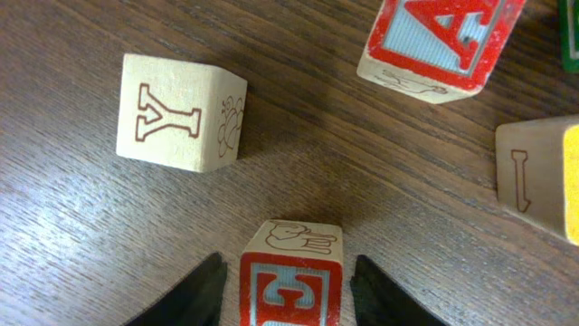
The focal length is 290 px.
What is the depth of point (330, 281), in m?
0.081
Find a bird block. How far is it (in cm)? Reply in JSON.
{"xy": [182, 96], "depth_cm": 8.2}
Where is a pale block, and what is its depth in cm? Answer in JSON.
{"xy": [537, 144], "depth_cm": 7.8}
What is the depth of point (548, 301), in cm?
10.2
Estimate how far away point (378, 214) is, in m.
0.108
